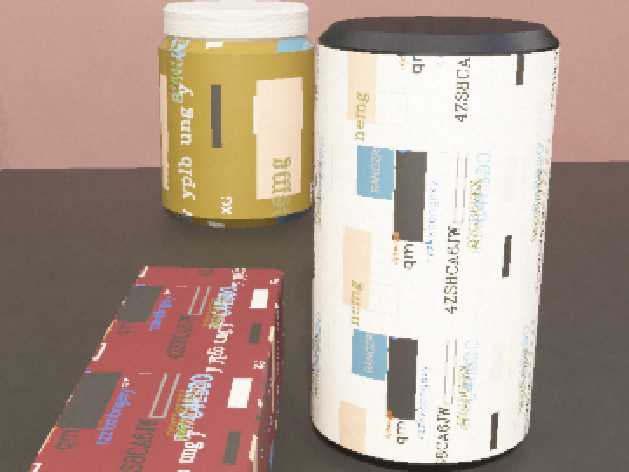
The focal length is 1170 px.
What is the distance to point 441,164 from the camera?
0.997ft

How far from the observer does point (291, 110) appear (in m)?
0.587

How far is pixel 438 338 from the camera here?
1.037ft

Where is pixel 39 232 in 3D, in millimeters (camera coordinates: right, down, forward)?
(-138, -2, 582)

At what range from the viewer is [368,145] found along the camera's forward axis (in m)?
0.309

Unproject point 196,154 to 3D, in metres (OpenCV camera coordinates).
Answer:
(-0.059, -0.041, 0.584)

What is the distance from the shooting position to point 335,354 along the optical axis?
33.2 cm

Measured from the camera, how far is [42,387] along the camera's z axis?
1.270ft

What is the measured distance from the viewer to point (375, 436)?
0.328 m

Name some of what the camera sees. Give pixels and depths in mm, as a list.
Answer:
- can [429,236]: 309 mm
- jar [236,112]: 574 mm

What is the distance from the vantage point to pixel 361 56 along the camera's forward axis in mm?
305
